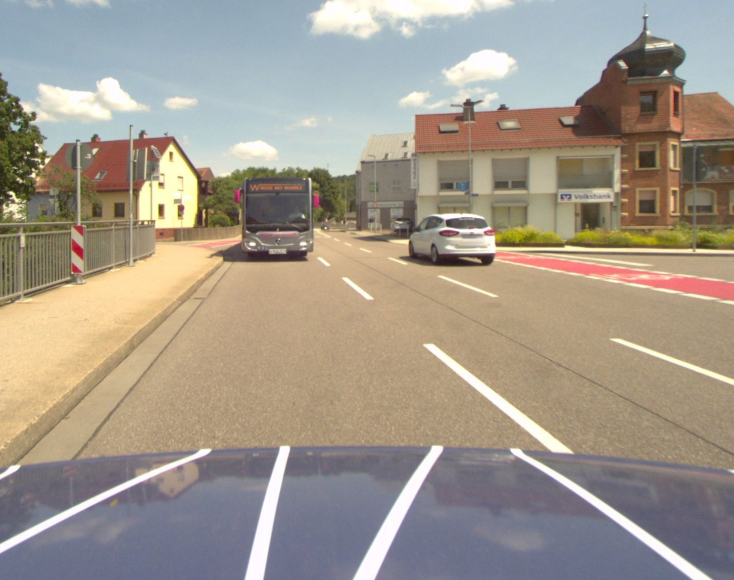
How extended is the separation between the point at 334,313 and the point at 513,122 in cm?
2941

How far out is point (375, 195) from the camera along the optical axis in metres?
54.8

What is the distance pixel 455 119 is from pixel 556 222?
10.3 m

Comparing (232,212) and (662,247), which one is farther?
(232,212)

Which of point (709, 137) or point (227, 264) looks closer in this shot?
point (227, 264)

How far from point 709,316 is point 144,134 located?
136 ft

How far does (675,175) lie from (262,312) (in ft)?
103

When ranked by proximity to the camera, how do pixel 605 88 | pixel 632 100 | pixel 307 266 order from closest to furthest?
pixel 307 266 < pixel 632 100 < pixel 605 88

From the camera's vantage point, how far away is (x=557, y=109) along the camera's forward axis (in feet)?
112

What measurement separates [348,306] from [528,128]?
28.2 metres

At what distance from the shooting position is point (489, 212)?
3174cm

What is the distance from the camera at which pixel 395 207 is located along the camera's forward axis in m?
54.3

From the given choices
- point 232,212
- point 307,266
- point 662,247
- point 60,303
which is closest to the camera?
point 60,303

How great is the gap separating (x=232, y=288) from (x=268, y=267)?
173 inches

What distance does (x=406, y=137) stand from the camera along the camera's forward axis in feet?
184

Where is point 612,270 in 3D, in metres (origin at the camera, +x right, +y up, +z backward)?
(6.84, 0.66, -14.47)

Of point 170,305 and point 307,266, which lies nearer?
point 170,305

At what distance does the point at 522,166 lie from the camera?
30929mm

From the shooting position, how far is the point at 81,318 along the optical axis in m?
6.45

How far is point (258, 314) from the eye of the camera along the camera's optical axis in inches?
306

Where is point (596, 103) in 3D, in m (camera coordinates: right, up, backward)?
(15.89, 13.31, -33.76)

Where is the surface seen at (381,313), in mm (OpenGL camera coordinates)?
(184, -384, -7943)

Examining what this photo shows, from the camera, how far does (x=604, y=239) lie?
76.4ft
